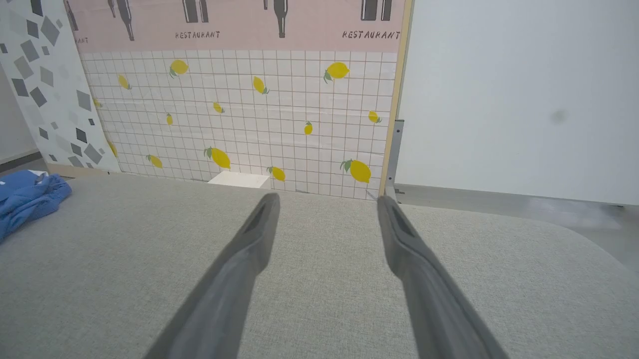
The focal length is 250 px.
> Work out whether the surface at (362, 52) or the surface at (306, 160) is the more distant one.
The surface at (306, 160).
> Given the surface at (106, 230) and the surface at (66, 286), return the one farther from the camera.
The surface at (106, 230).
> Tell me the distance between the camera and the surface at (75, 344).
8.3 in.
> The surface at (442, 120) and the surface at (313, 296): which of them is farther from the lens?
The surface at (442, 120).
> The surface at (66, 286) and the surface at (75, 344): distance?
3.5 in.
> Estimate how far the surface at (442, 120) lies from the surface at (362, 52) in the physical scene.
16.6 in.
